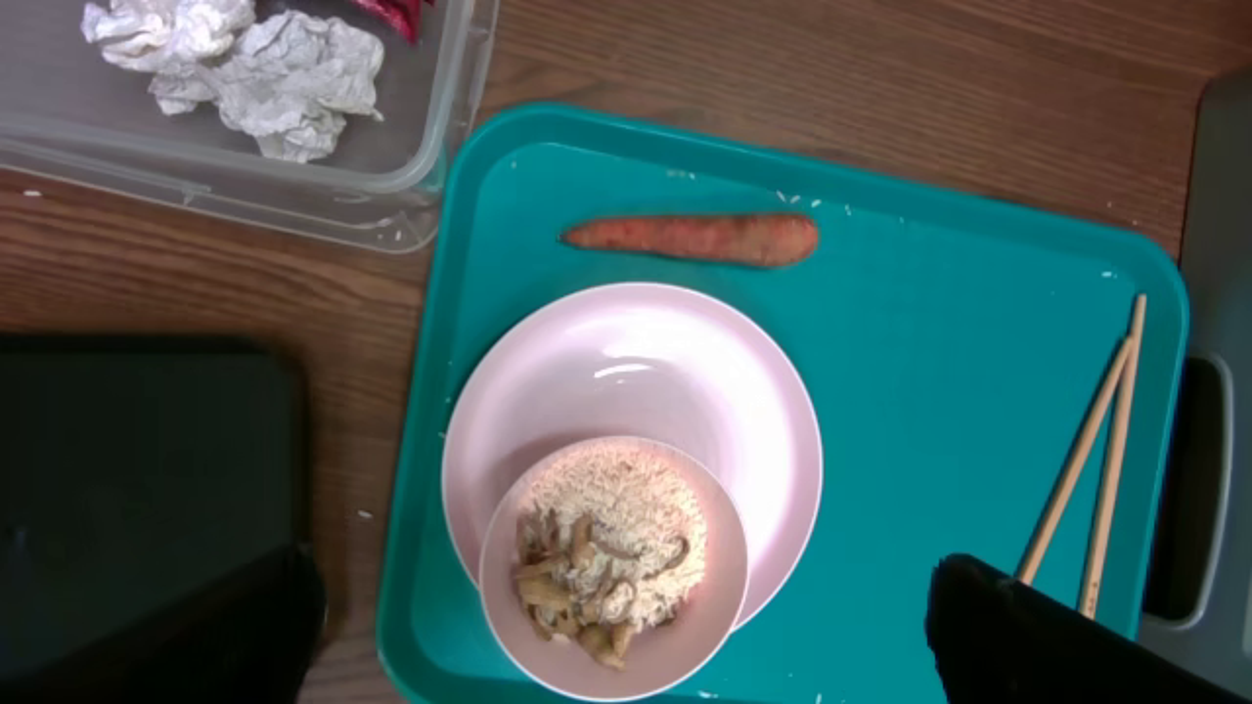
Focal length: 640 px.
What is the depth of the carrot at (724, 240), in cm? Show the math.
True size ≈ 12.4 cm
Opposite edges: (562, 240), (816, 240)
Apparent size = 816 − 562 = 254 px
Distance from the camera = focal length × true size / apparent size = 640 × 12.4 / 254 = 31.2 cm
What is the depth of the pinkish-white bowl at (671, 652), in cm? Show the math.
True size ≈ 12.2 cm
Opposite edges: (517, 665), (709, 473)
Apparent size = √((709 − 517)² + (665 − 473)²) = 272 px
Distance from the camera = focal length × true size / apparent size = 640 × 12.2 / 272 = 28.7 cm
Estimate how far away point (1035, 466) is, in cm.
35.9
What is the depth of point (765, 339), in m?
0.312
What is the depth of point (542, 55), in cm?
31.6
